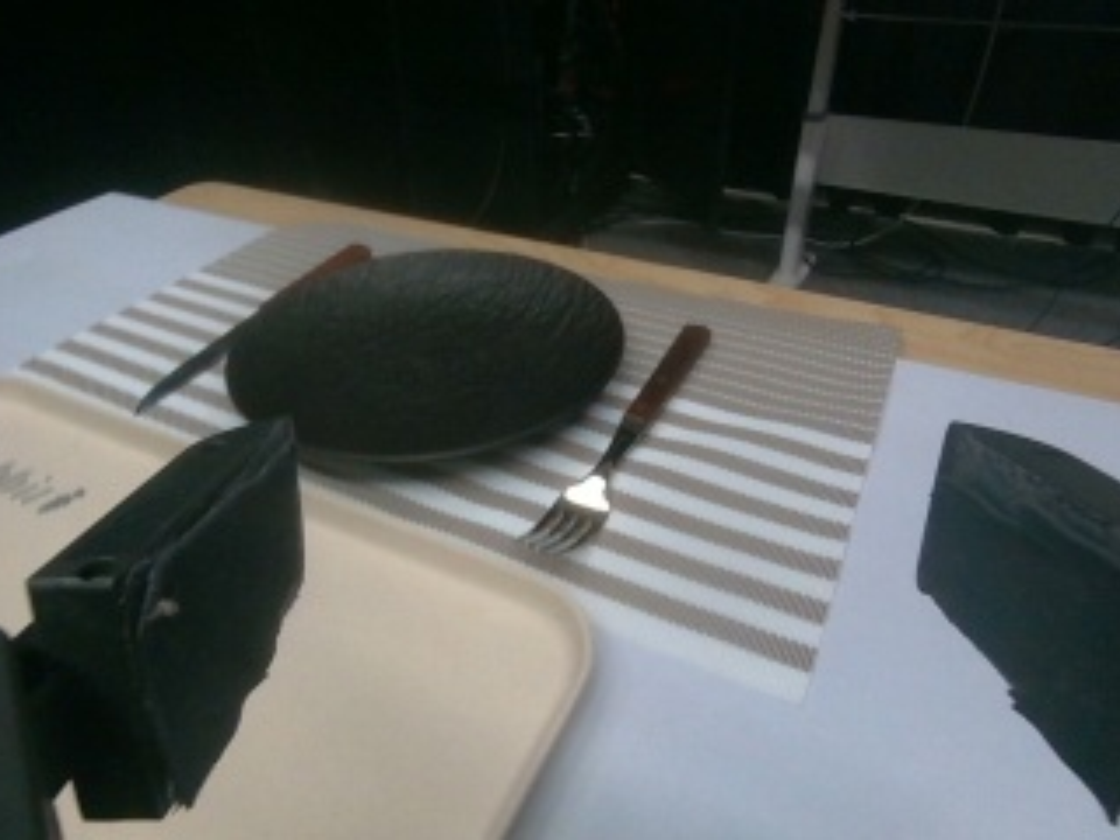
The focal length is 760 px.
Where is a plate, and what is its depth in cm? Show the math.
Location: (428, 351)
Opposite edges: (229, 355), (621, 355)
Size in pixels = 621 - 229 = 392 px
Real size ≈ 20.5 cm
Distance from the camera = focal length × real size / size in pixels = 760 × 20.5 / 392 = 39.7 cm
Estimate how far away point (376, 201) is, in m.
1.682
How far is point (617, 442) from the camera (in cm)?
36.0
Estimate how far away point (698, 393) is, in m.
0.395
